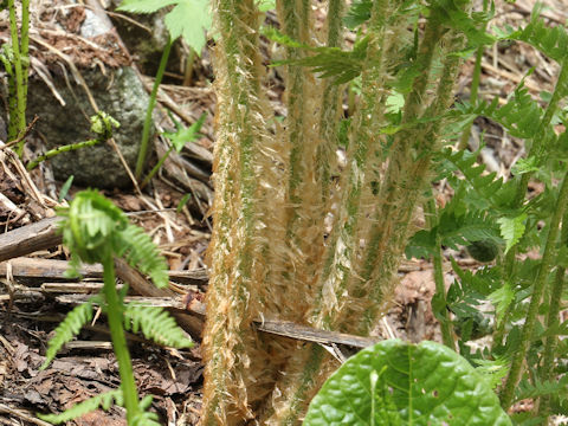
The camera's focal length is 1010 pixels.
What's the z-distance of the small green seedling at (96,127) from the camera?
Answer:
74.3 cm
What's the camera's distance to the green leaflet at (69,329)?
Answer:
45.8 cm
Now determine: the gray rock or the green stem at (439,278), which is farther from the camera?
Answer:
the gray rock
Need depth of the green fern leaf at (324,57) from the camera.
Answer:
53.5 cm
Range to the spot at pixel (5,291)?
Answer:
71.4 cm
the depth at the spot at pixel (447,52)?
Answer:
58.9 cm
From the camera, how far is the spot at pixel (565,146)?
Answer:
58.4 cm
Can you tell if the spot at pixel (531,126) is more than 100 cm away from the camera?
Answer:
no
